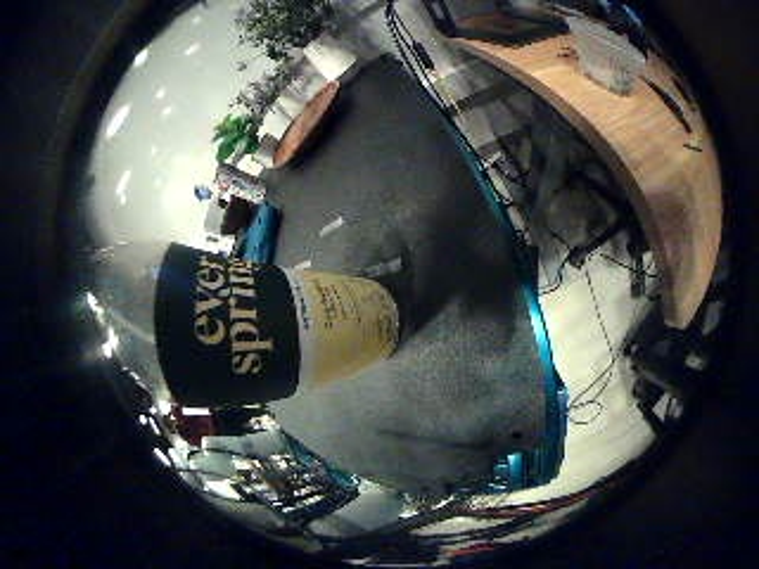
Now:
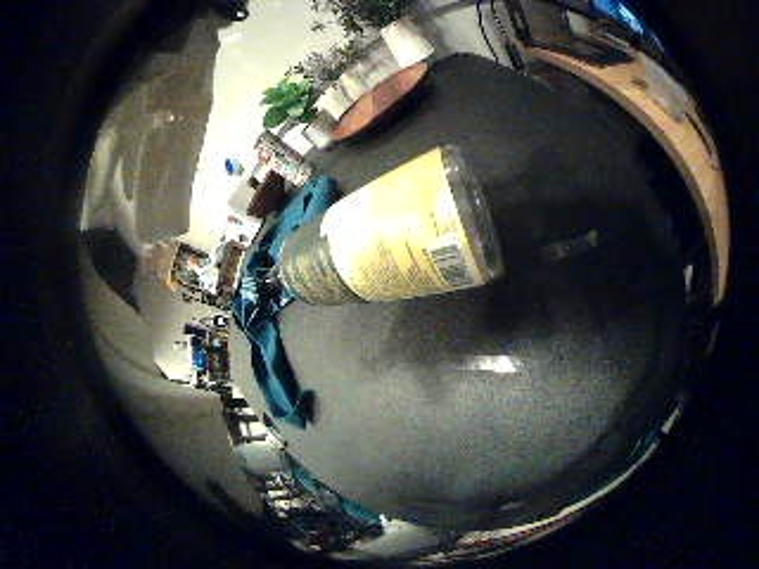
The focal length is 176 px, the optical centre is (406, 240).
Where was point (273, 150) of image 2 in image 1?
[230, 179]
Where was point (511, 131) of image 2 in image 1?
[376, 161]
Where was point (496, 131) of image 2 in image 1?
[368, 161]
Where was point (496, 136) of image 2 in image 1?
[366, 167]
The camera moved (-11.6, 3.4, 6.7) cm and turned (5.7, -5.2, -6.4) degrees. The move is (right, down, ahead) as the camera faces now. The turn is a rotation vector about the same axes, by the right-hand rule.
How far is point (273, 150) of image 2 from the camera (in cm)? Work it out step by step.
In image 1: (230, 179)
Lens distortion: too large to triangulate
Depth by eye: about 34.7 cm
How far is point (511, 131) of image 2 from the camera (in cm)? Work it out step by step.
In image 1: (376, 161)
Lens distortion: too large to triangulate
Depth by eye: about 14.8 cm
